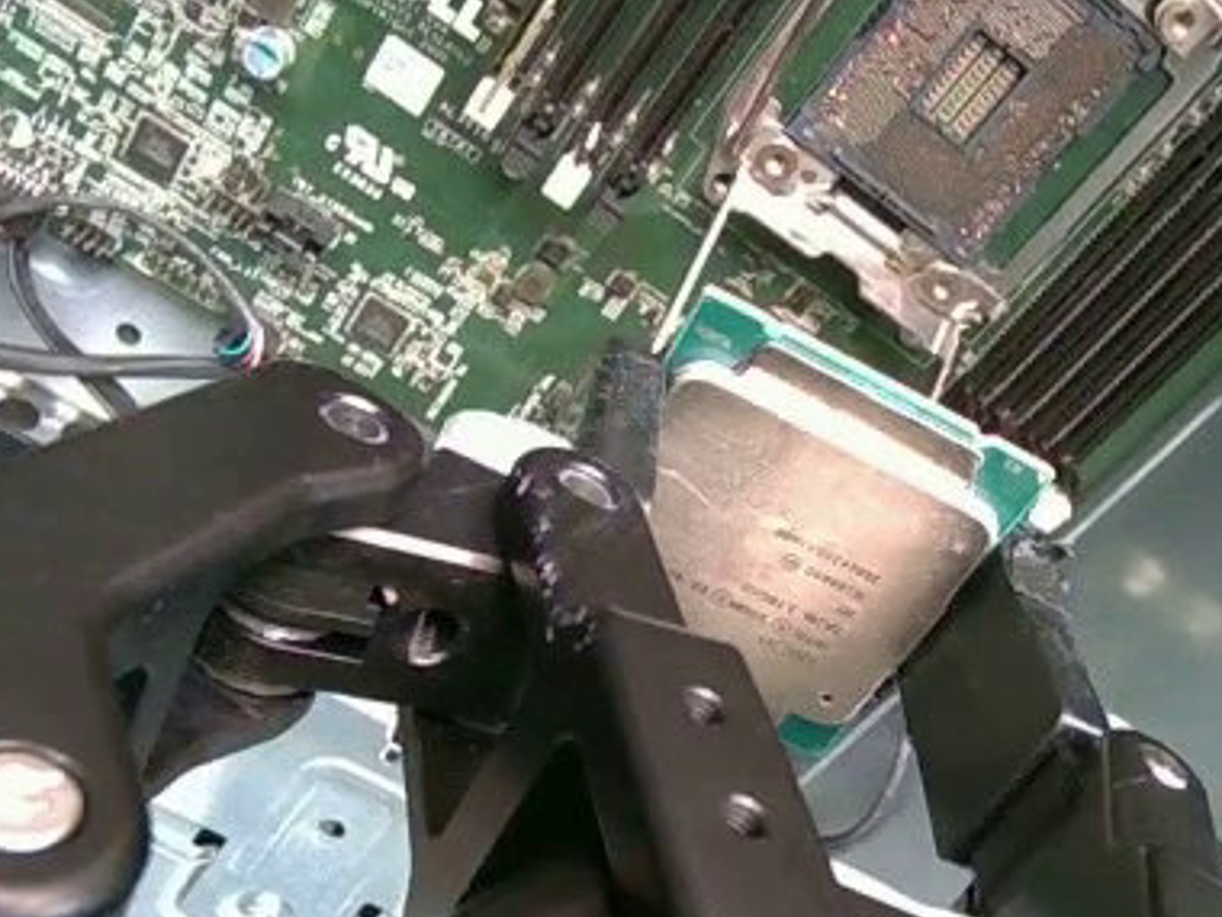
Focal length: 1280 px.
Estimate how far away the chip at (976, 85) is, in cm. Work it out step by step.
Physical size ≈ 4.8 cm
Edges: (885, 8), (1059, 156)
Size in pixels = √((1059 - 885)² + (156 - 8)²) = 228 px
Depth = focal length · physical size / size in pixels = 1280 · 4.8 / 228 = 26.9 cm
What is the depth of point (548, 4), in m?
0.231
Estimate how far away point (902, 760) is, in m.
0.326
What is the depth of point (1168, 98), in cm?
26.1
